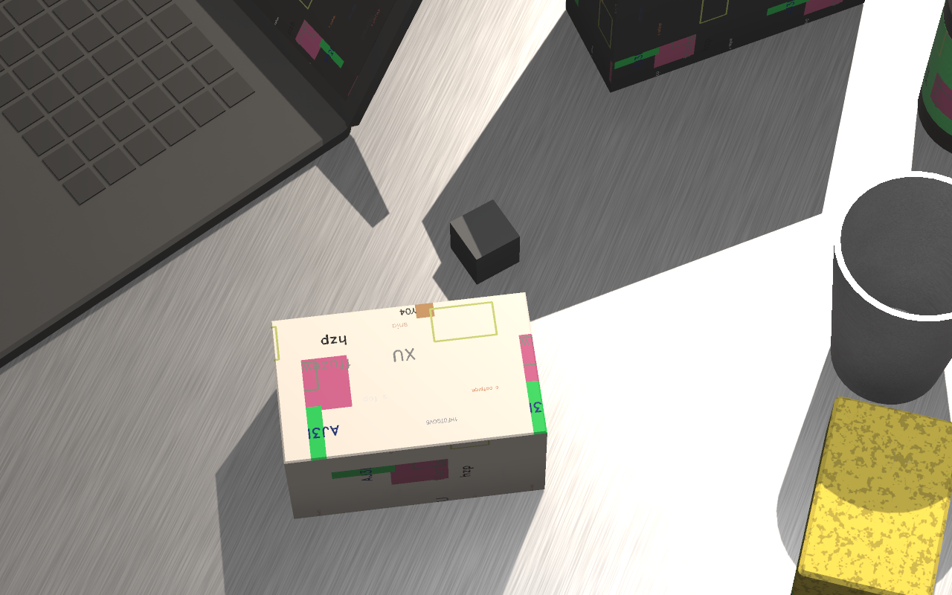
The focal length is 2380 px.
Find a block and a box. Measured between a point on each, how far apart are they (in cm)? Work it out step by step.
Block: pixel (485, 242), depth ≈ 119.2 cm
Box: pixel (409, 405), depth ≈ 110.5 cm
Difference in the image plane ≈ 8.6 cm
Depth difference = 119.2 - 110.5 = 8.7 cm
Straight-line distance = sqrt(difference in the image plane^2 + depth difference^2) = sqrt(8.6^2 + 8.7^2) = 12.2 cm
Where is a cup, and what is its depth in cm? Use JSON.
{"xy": [901, 275], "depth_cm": 117.5}
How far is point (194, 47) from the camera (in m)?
1.27
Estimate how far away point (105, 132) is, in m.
1.24
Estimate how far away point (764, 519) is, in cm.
114.6
